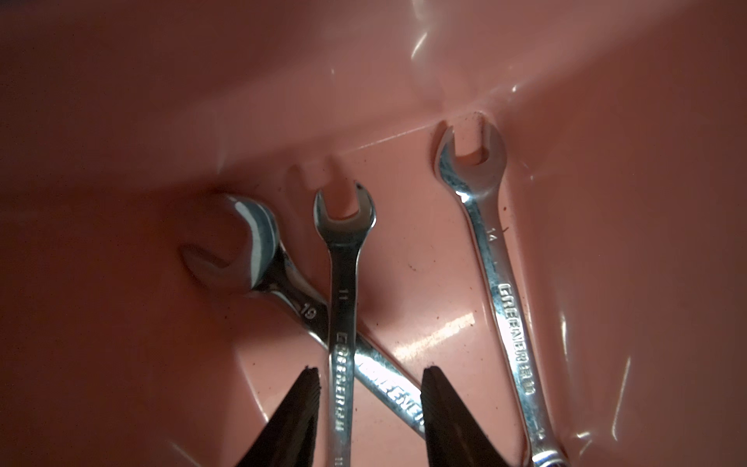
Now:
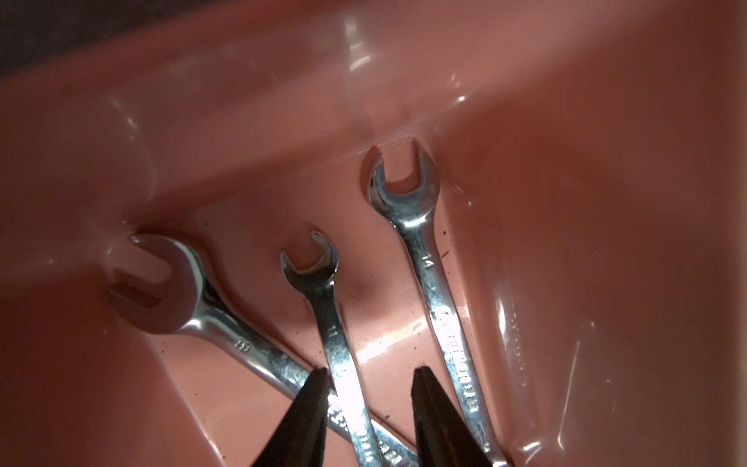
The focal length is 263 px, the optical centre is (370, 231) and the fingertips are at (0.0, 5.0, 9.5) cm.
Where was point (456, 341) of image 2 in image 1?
[514, 318]
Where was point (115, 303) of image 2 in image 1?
[189, 262]
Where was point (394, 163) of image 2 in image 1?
[461, 138]
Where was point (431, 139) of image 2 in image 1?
[500, 113]
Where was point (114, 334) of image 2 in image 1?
[188, 292]
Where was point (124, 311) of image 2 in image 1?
[196, 271]
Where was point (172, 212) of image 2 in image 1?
[248, 175]
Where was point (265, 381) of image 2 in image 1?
[322, 350]
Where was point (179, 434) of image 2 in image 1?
[239, 402]
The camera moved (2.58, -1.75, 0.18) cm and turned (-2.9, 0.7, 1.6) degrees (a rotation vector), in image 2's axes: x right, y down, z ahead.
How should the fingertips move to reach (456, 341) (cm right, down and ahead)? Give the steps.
Match in image 1: (514, 318)
Lens distortion: small
Corrected for the turn = (514, 318) rotated by (2.9, -0.7, -1.6) degrees = (510, 299)
Shift in x = 510 - 456 = 54 px
Pixels from centre = 510 - 370 = 140 px
Depth = (focal length × move right - pixels from centre × move ahead) / shift = (263 × 2.58 - 140 × 0.18) / 54 = (678.54 - 25.2) / 54 = 653.34 / 54 = 12.1 cm
Right of the camera ≈ 3.9 cm
Down from the camera ≈ 4.7 cm
Offset = (right, down, depth) - fingertips = (3.9, 4.7, 12.1) - (0.0, 5.0, 9.5) = (3.9, -0.3, 2.6) cm
Would closing now pinch that exact spot? no
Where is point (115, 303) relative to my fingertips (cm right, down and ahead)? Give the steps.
Match in image 1: (189, 262)
Lens distortion: small
Corrected for the turn = (189, 262) rotated by (2.9, -0.7, -1.6) degrees = (186, 254)
Shift in x = 186 - 115 = 71 px
Pixels from centre = 186 - 370 = -184 px
Depth = (focal length × move right - pixels from centre × move ahead) / shift = (263 × 2.58 - (-184) × 0.18) / 71 = (678.54 - (-33.12)) / 71 = 711.66 / 71 = 10.0 cm
Right of the camera ≈ -9.8 cm
Down from the camera ≈ 2.6 cm
Offset = (right, down, depth) - fingertips = (-9.8, 2.6, 10.0) - (0.0, 5.0, 9.5) = (-9.8, -2.4, 0.5) cm
Would closing now pinch that exact spot? no
